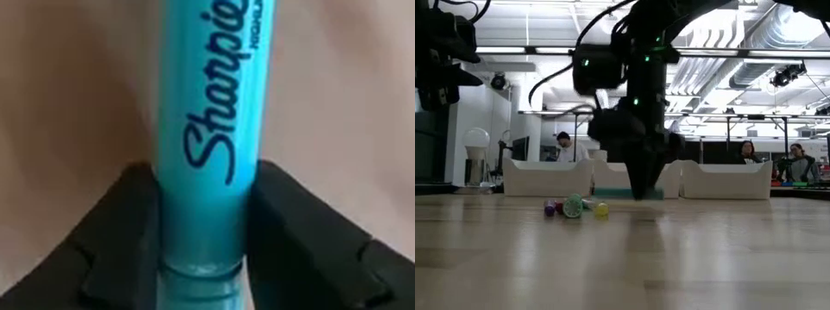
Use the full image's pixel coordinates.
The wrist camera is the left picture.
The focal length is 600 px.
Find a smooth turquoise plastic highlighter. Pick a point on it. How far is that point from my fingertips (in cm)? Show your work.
Where the fingertips would meet: at (203, 189), depth ≈ 10.9 cm
Smooth turquoise plastic highlighter: at (220, 30), depth ≈ 8.5 cm
Ahead = object depth - fingertip depth = 8.5 - 10.9 = -2.4 cm
Right of the fingertips ≈ 0.0 cm
Down from the fingertips ≈ -2.7 cm
Straight-line distance = √(ahead² + right² + down²) = √((-2.4)² + 0.0² + (-2.7)²) = 3.6 cm
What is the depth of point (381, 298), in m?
0.061
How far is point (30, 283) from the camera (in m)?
0.065
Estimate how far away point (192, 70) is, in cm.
8.7
